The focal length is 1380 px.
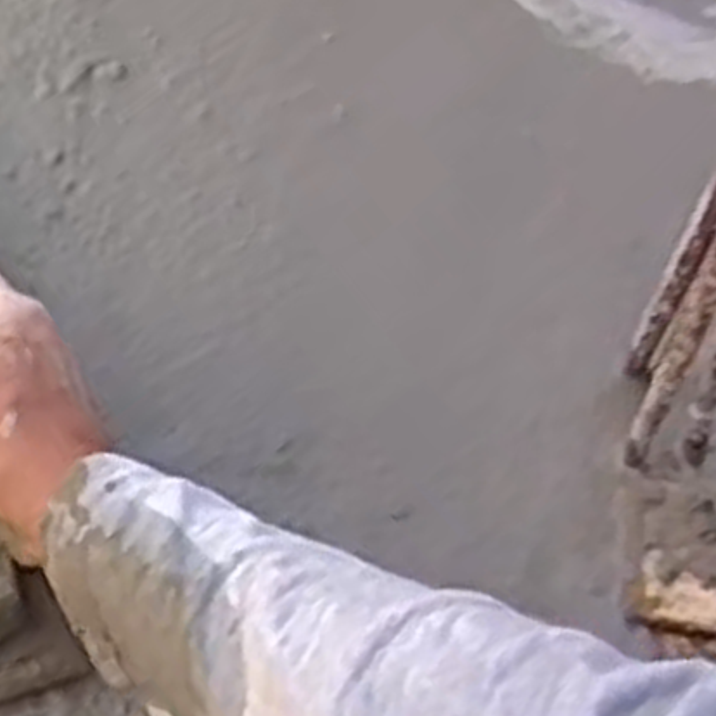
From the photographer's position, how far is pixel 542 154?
0.712 metres

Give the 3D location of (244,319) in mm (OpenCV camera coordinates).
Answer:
(-52, -18, 632)

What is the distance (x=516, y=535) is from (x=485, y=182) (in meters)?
0.196

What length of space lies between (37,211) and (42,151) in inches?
1.45

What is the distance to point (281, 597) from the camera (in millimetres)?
400

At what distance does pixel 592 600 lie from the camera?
0.585m

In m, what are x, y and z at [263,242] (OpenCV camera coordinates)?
(-0.045, -0.054, 0.654)

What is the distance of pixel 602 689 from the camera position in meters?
0.332

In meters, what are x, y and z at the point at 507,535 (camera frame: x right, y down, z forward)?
(0.060, 0.071, 0.591)

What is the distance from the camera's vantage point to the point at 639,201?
2.280ft

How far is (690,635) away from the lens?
1.878ft

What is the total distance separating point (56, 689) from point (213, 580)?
0.157m

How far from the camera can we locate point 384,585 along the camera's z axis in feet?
1.294

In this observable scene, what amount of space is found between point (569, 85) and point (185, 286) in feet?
0.781

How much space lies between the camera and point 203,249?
0.647m

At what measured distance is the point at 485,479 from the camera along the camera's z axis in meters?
0.599
